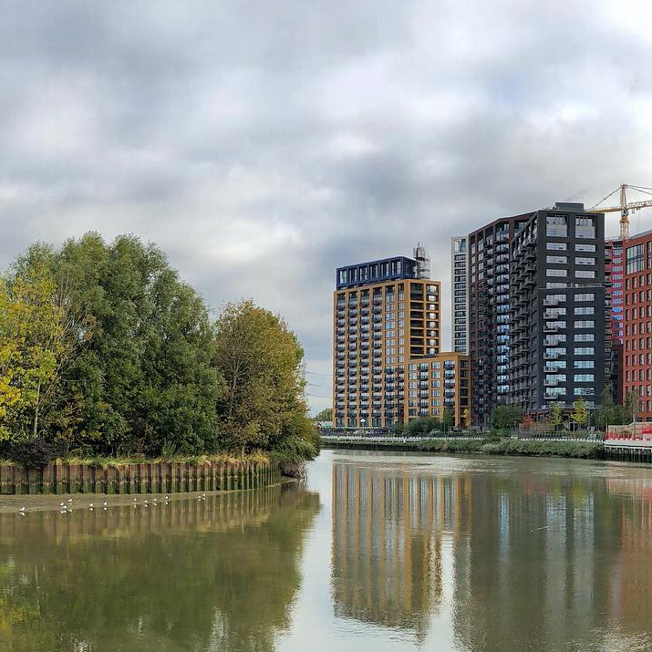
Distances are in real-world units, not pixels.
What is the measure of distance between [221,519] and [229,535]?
6259mm

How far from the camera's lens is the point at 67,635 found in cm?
1861

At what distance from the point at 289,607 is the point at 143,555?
32.6 feet

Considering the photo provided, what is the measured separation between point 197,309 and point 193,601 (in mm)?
36897

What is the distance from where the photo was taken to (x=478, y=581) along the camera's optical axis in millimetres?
24722

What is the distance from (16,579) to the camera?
25.3m

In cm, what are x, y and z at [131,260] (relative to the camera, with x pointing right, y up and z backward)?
(-1221, 412, -5534)

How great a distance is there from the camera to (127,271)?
54102 millimetres

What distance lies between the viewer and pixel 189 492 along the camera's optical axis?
52209 millimetres

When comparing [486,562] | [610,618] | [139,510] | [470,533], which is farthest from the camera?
[139,510]

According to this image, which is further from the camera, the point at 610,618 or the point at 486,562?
the point at 486,562

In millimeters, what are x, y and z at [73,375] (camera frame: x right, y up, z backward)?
(-14878, -2934, -51864)

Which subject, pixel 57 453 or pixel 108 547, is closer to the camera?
pixel 108 547

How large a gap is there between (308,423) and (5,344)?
29.6 metres

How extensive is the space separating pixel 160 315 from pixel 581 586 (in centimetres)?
3772

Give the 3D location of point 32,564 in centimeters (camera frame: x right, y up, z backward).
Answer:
(-935, -761, -2797)

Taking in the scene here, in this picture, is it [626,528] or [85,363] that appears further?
[85,363]

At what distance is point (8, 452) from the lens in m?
49.1

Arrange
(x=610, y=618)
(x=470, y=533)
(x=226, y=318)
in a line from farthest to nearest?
(x=226, y=318) > (x=470, y=533) > (x=610, y=618)

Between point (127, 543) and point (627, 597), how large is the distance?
18.9m

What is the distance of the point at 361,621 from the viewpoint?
20.0 m

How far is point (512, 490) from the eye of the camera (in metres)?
63.7

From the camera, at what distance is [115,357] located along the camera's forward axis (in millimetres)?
52464
